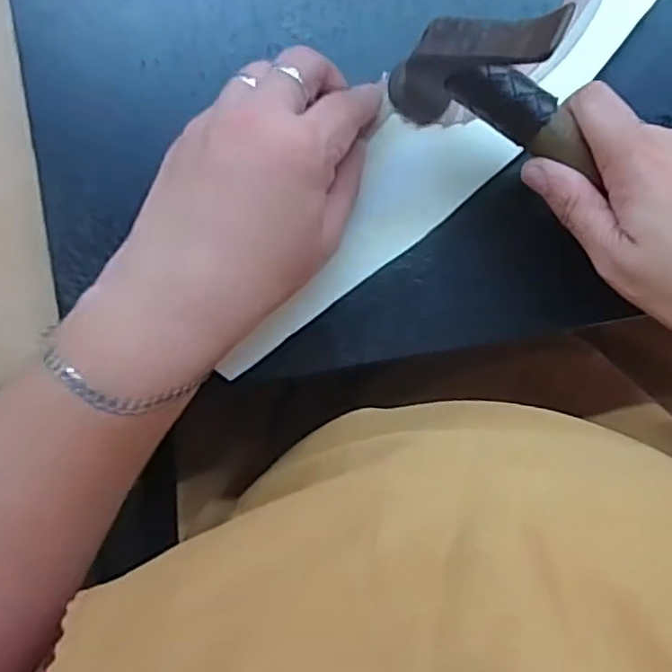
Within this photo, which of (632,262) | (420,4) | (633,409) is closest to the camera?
(632,262)

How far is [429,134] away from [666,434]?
0.757ft

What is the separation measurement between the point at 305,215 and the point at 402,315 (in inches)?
3.16

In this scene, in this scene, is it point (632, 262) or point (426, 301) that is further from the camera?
point (426, 301)

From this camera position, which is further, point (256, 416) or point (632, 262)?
point (256, 416)

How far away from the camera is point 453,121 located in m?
0.314

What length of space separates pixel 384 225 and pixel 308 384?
0.163 metres

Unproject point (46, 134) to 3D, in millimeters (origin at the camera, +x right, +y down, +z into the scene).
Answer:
(-128, -94, 322)

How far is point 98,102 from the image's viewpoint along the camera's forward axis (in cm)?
31.8

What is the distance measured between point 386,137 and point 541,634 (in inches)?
9.51

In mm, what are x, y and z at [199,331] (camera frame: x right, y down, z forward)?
(-48, -3, 256)

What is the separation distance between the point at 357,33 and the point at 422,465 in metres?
0.213

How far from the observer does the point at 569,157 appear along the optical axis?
10.15 inches

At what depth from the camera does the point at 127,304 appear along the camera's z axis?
25.1 cm

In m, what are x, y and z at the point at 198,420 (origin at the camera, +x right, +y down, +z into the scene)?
(-0.088, 0.054, 0.472)

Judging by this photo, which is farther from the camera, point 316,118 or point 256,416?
point 256,416

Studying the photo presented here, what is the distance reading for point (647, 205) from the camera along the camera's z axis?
23.4cm

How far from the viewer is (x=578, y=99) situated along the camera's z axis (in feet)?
0.843

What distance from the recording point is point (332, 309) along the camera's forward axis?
12.61 inches

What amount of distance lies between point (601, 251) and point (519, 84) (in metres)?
0.075

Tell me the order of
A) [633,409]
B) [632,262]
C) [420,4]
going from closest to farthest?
[632,262] → [420,4] → [633,409]

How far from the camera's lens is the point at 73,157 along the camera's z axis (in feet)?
1.054

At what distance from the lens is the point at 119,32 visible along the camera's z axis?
31.5 centimetres
